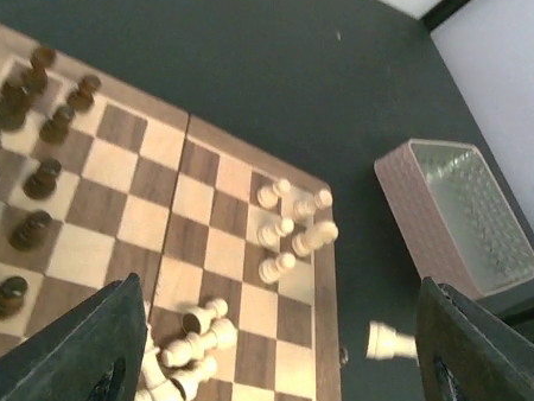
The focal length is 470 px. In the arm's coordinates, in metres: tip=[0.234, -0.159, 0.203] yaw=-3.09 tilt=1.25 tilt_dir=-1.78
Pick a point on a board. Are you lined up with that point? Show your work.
Board: at (152, 202)
Spot straight below the gripper: below the image
Gap right in the image ≈ 0.026 m
Gap up in the image ≈ 0.127 m
Image right, in the arm's axes = (cos(yaw), sin(yaw)) = (cos(-3.09), sin(-3.09)) = (-0.999, -0.052)
Image up, in the arm's axes = (-sin(yaw), cos(yaw)) = (0.052, -0.999)
Move = gap right · image right + gap up · image up = 0.026 · (-0.999, -0.052) + 0.127 · (0.052, -0.999) = (-0.019, -0.128) m
New position = tip + move = (0.234, -0.159) + (-0.019, -0.128) = (0.215, -0.287) m
Length of the move = √((-0.019)² + (-0.128)²) = 0.129 m
Lined up (within 0.02 m)? 0.129 ≥ 0.02, so no
